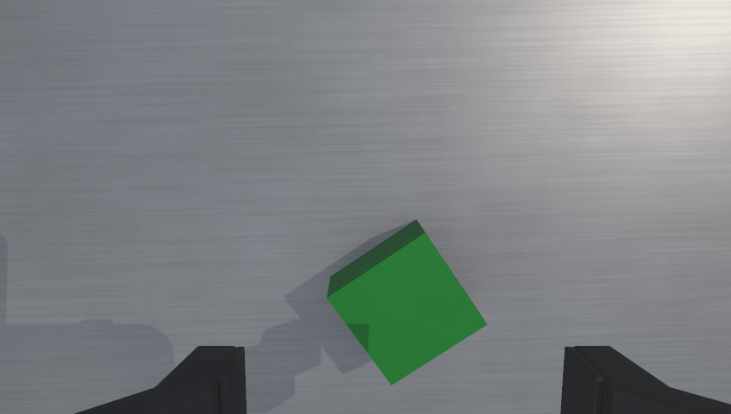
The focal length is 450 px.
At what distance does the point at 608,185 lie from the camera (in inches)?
7.78

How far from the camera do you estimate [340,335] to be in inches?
8.15

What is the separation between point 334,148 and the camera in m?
0.192

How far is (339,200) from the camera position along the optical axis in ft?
0.644

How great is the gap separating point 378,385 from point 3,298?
17.2 centimetres

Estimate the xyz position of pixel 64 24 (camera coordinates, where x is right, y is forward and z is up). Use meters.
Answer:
(-0.120, 0.181, 0.073)

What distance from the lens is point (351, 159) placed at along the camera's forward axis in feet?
0.634

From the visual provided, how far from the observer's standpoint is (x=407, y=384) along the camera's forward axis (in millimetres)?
212

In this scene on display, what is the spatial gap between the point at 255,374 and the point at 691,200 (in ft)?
0.690

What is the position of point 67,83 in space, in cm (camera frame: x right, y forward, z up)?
(-12.2, 18.5, 5.1)

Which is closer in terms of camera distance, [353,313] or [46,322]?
[353,313]

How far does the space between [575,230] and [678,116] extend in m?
0.064

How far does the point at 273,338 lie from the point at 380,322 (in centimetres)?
5.7

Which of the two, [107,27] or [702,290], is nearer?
[107,27]

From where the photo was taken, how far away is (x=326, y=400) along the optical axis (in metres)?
0.213

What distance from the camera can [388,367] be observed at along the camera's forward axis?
18.3cm

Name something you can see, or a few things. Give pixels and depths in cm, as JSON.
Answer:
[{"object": "block", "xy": [403, 303], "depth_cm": 17.8}]
